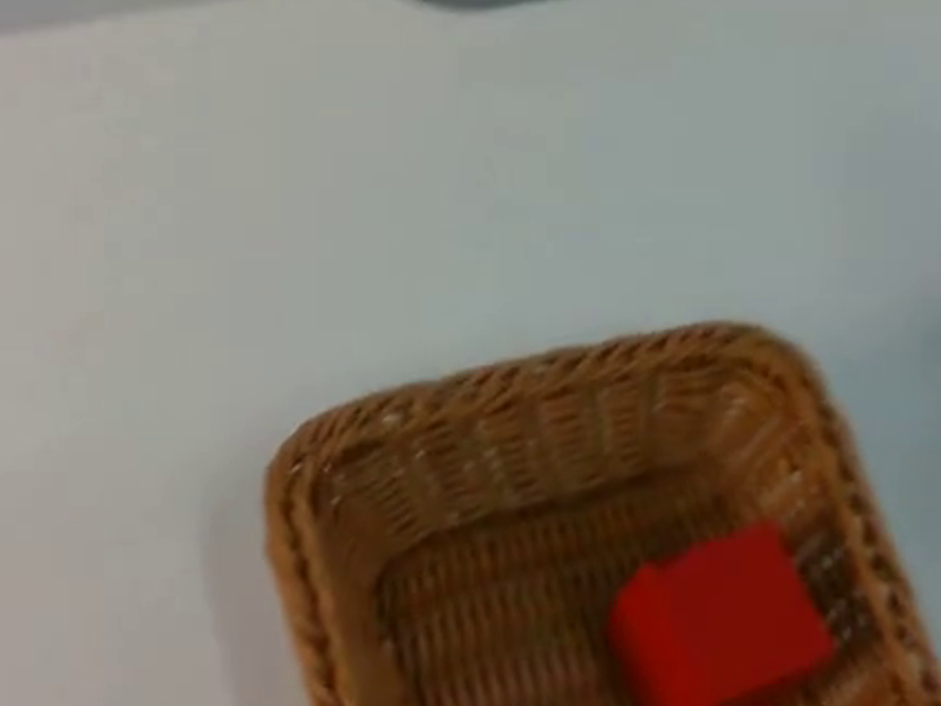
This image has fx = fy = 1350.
Question: Moving the basket at (528, 379) toward the cube at (718, 623): is that a move to the left or to the right in this view?
Answer: Right.

Question: Assuming the cube at (718, 623) stays put, should the basket at (528, 379) be carried down or up in the picture to reach it?
Answer: Down.

Question: Robot gripper fingers open to 4 centimetres: is the cube at (718, 623) too wide to fit between them?
Answer: Yes.

